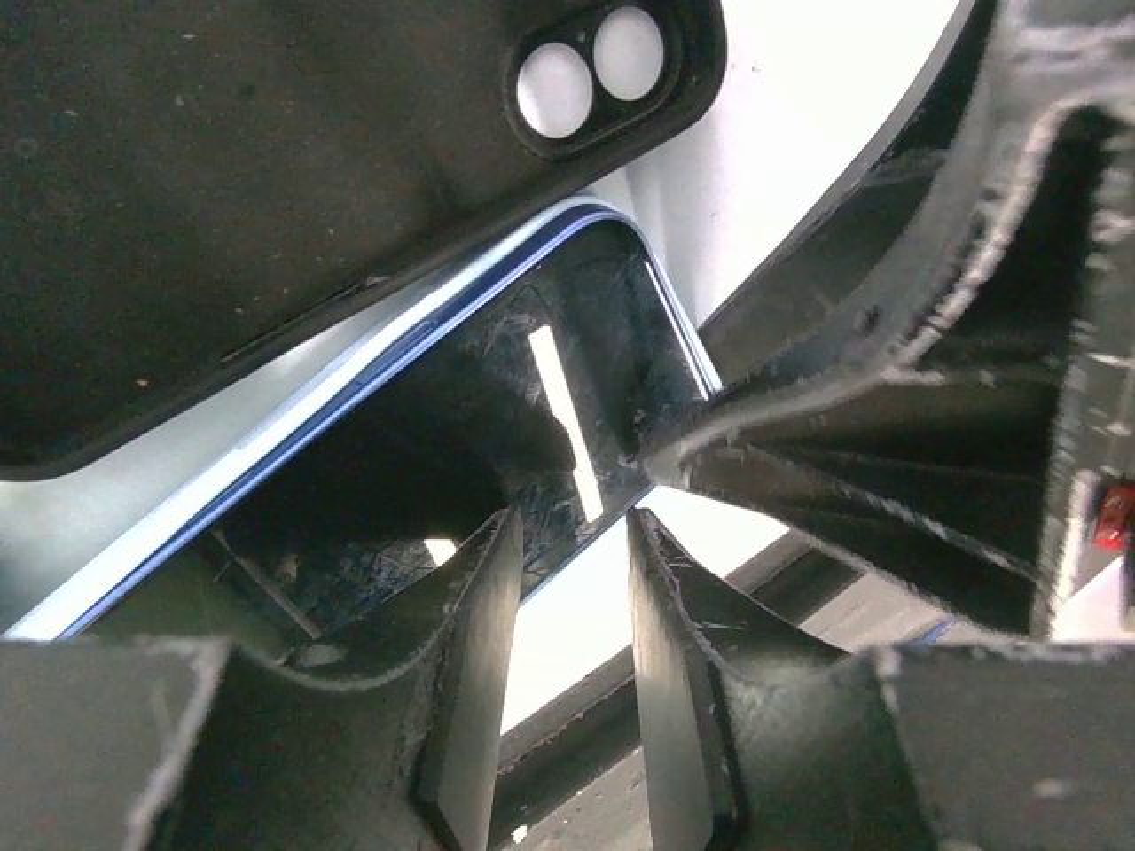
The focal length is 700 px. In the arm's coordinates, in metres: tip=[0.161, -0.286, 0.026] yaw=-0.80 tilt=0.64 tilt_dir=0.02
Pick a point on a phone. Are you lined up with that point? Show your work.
Phone: pixel (509, 390)
Going straight down, the gripper lands at: (550, 497)
Gap right in the image ≈ -0.009 m
Gap up in the image ≈ 0.027 m
Image right, in the arm's axes = (cos(yaw), sin(yaw)) = (cos(-0.80), sin(-0.80)) = (0.697, -0.717)
Image up, in the arm's axes = (-sin(yaw), cos(yaw)) = (0.717, 0.697)
Move = gap right * image right + gap up * image up = -0.009 * (0.697, -0.717) + 0.027 * (0.717, 0.697) = (0.013, 0.025) m
Target = tip + move = (0.161, -0.286) + (0.013, 0.025) = (0.174, -0.261) m
Distance to move = sqrt(0.013^2 + 0.025^2) = 0.028 m
Lined up (within 0.02 m)? 0.028 >= 0.02, so no
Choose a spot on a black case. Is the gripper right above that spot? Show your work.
Black case: pixel (238, 169)
Going straight down, the gripper lands at: (550, 497)
Gap right in the image ≈ -0.051 m
Gap up in the image ≈ 0.071 m
Image right, in the arm's axes = (cos(yaw), sin(yaw)) = (cos(-0.80), sin(-0.80)) = (0.697, -0.717)
Image up, in the arm's axes = (-sin(yaw), cos(yaw)) = (0.717, 0.697)
Move = gap right * image right + gap up * image up = -0.051 * (0.697, -0.717) + 0.071 * (0.717, 0.697) = (0.015, 0.086) m
Target = tip + move = (0.161, -0.286) + (0.015, 0.086) = (0.176, -0.200) m
Distance to move = sqrt(0.015^2 + 0.086^2) = 0.087 m
Lined up (within 0.02 m)? 0.087 >= 0.02, so no
